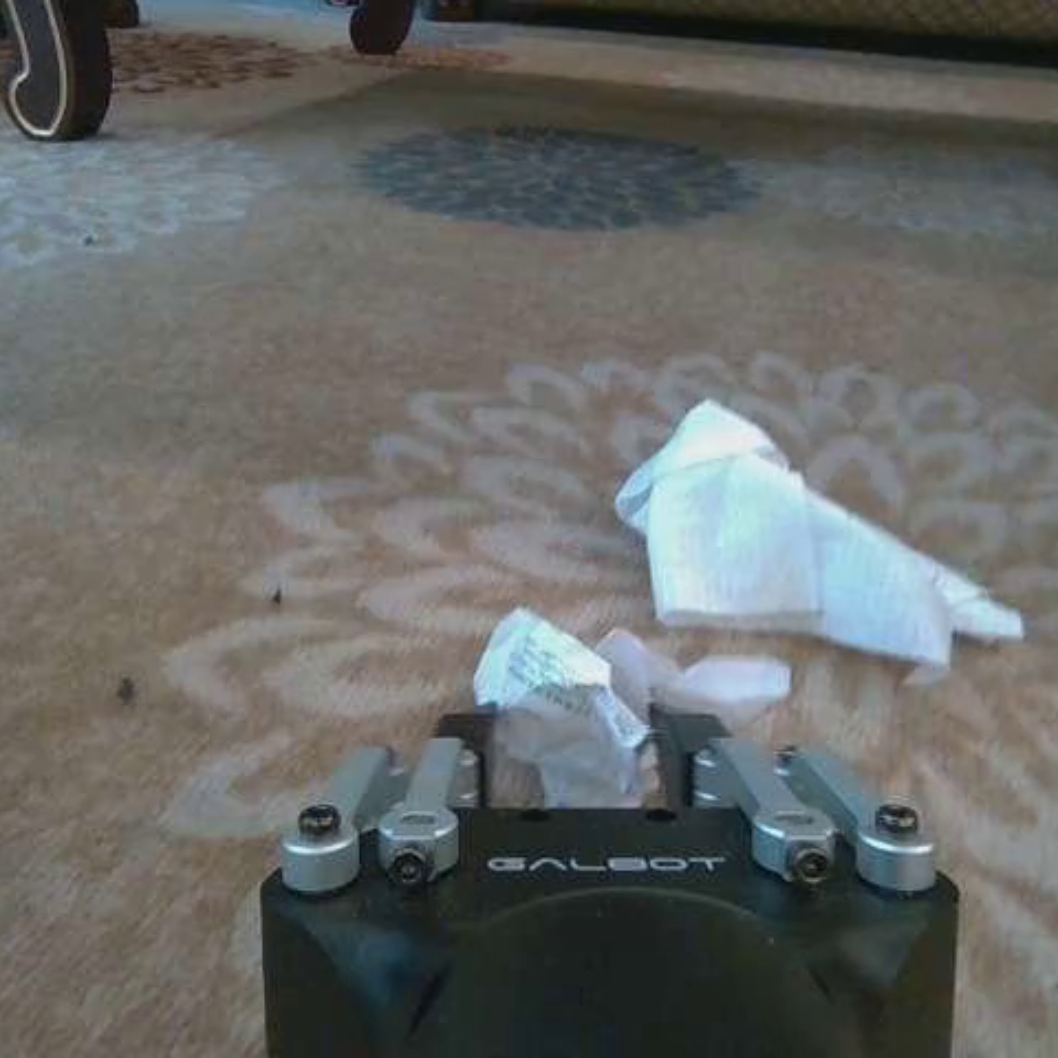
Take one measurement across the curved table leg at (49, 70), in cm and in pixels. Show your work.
True span ≈ 8.9 cm
Edge pixels: (12, 70), (111, 70)
Apparent span = 111 - 12 = 99 px
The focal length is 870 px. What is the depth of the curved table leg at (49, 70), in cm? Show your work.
Depth = focal length · true span / apparent span = 870 · 8.9 / 99 = 78.2 cm
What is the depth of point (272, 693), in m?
0.27
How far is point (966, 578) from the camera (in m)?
0.33
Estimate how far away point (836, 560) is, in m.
0.28
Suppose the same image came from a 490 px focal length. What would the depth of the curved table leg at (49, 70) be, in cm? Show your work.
Depth = focal length · true span / apparent span = 490 · 8.9 / 99 = 44.1 cm
